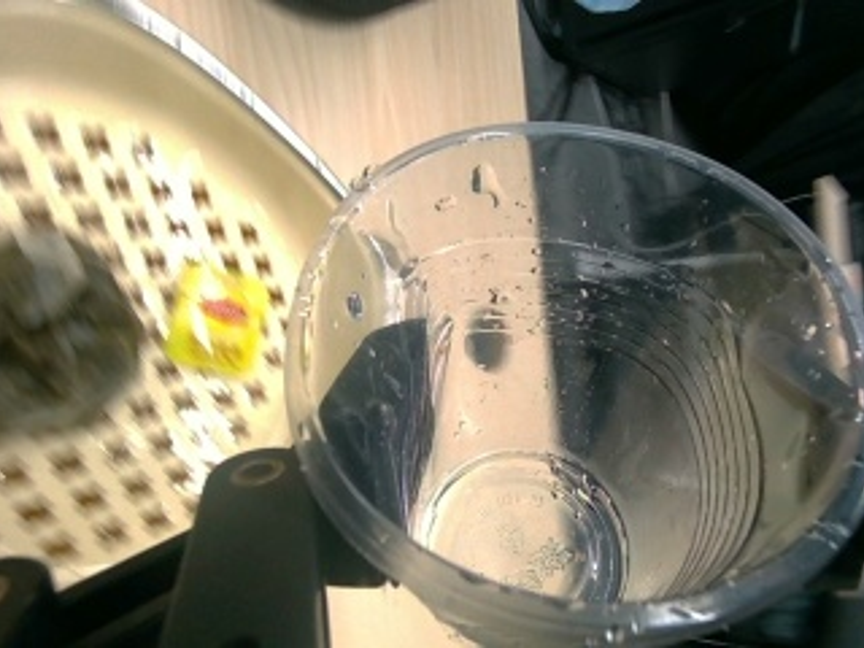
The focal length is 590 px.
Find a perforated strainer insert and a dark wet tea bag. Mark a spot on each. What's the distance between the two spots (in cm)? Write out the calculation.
Perforated strainer insert: pixel (28, 90), depth: about 14.1 cm
Dark wet tea bag: pixel (28, 330), depth: about 13.7 cm
Gap across the image: about 5.8 cm
Depth gap = 14.1 - 13.7 = 0.4 cm
Total distance = sqrt(gap across the image^2 + depth gap^2) = sqrt(5.8^2 + 0.4^2) = 5.8 cm
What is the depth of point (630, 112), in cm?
224.4
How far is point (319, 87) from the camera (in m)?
0.338
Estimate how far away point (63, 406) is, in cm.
14.2
